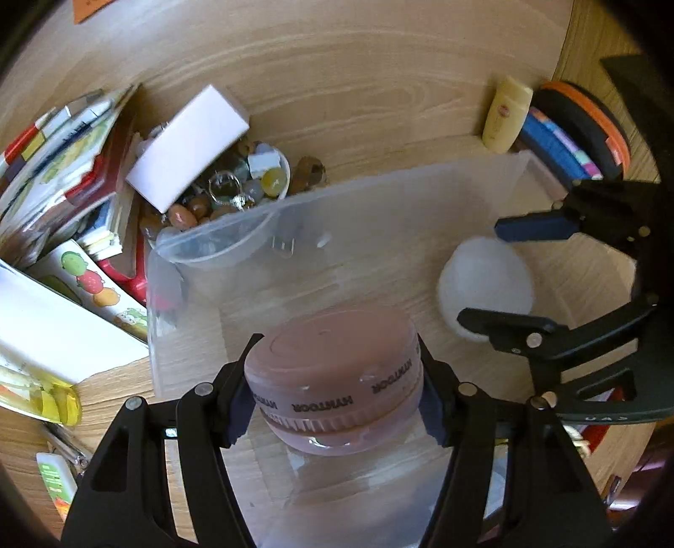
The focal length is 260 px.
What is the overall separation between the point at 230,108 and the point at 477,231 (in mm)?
201

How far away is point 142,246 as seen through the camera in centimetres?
12.6

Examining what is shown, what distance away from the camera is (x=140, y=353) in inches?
5.66

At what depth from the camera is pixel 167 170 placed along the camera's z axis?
108 millimetres

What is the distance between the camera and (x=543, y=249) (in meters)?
0.19

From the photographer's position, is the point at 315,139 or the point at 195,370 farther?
the point at 315,139

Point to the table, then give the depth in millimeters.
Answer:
(337,84), 171 millimeters

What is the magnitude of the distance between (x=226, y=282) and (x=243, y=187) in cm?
6.2

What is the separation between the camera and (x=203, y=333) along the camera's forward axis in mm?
160

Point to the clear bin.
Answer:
[379, 198]

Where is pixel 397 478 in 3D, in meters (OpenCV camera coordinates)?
(0.036, 0.123, 0.116)

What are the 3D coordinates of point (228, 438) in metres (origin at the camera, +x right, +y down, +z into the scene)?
(-0.032, 0.050, 0.061)

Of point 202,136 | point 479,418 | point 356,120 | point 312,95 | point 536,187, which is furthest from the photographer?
point 356,120

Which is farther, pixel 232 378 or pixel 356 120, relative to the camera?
pixel 356 120

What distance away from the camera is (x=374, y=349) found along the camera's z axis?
7.3 cm

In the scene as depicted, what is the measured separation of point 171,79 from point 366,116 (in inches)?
6.71

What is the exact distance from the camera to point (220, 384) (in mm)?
78

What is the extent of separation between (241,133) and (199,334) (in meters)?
0.13

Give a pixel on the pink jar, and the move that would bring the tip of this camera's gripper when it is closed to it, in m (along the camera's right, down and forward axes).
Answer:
[333, 380], offset (-0.001, -0.006, -0.066)

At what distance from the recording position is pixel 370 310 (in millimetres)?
99
